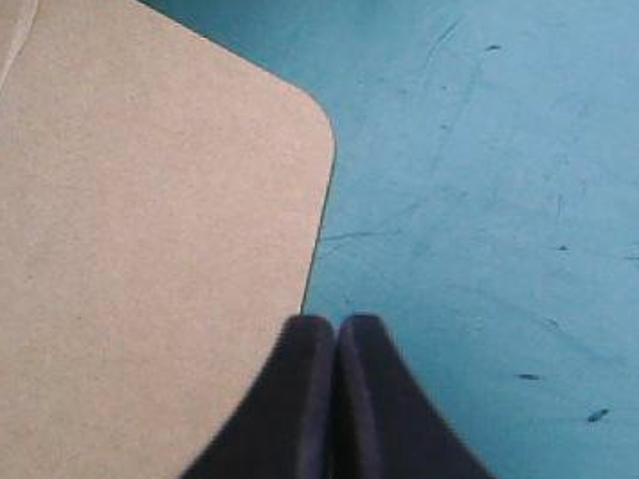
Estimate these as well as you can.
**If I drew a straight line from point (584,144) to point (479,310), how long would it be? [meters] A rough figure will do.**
0.05 meters

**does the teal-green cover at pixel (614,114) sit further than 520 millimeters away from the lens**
no

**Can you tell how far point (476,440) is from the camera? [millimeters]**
231 millimeters

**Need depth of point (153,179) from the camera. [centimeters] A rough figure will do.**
24 centimeters

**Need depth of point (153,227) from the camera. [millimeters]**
243 millimeters

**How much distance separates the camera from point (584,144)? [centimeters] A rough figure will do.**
24 centimeters

